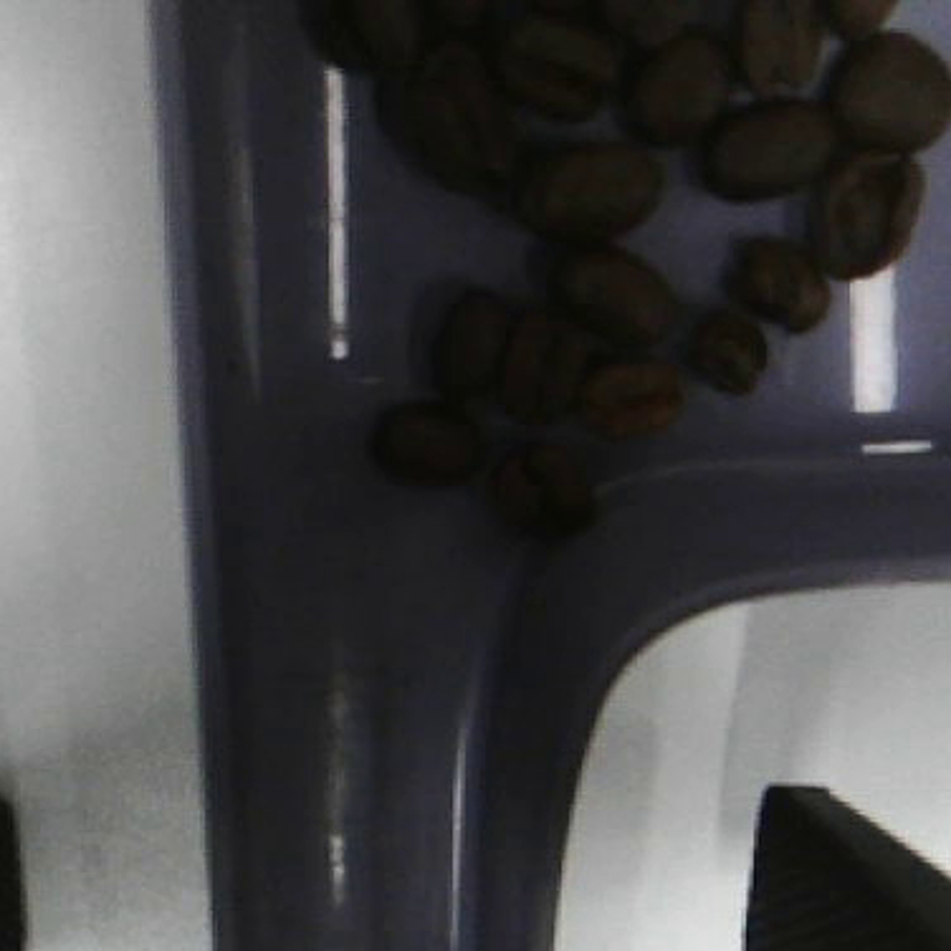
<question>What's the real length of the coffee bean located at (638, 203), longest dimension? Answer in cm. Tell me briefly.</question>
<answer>around 1.4 centimetres</answer>
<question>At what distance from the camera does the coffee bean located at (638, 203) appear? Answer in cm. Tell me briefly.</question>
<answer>Around 11.8 centimetres.</answer>
